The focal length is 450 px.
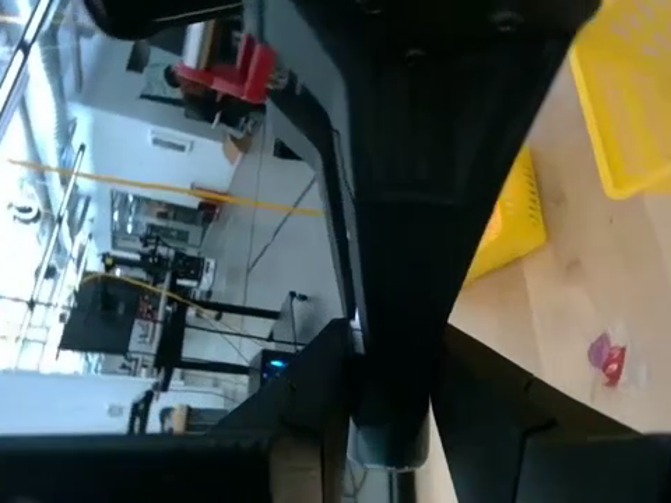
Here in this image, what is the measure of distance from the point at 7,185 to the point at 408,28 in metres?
5.16

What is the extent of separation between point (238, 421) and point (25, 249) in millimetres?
5015

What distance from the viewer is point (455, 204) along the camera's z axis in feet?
0.24

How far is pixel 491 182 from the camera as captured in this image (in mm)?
72

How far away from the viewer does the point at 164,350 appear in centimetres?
272.3

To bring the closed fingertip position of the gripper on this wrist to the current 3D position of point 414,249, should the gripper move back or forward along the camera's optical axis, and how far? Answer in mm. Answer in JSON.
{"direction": "back", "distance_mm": 32}

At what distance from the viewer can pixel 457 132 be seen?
0.225ft

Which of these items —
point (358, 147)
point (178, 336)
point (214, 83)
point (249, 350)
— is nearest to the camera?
point (358, 147)

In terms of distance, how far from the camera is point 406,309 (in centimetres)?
8.2

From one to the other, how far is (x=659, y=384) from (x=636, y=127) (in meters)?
0.14

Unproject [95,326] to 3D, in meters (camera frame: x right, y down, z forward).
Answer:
(-1.359, 0.425, 2.577)

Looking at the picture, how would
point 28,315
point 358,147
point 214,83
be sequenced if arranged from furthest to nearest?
point 28,315 > point 214,83 > point 358,147

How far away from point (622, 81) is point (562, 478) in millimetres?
274

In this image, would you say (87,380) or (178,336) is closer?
(178,336)

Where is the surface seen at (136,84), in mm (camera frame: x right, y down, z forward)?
(-2152, -1806, 4927)

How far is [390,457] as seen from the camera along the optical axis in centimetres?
9.3

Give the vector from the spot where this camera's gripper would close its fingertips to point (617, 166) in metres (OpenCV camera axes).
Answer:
(0.129, -0.063, 0.114)

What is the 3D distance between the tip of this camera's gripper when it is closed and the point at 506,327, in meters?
0.26

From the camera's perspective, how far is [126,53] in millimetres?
4826

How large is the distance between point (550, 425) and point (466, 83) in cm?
5.0

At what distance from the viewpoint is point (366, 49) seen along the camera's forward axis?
6.6 centimetres

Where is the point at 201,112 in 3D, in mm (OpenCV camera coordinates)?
(-1405, -1466, 4805)

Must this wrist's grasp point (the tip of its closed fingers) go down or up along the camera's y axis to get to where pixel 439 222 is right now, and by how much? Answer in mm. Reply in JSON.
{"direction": "up", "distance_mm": 25}

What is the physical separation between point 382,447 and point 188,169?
5.75 meters

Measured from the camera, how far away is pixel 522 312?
324mm

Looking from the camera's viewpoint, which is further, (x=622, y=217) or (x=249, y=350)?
(x=249, y=350)

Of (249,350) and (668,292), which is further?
(249,350)
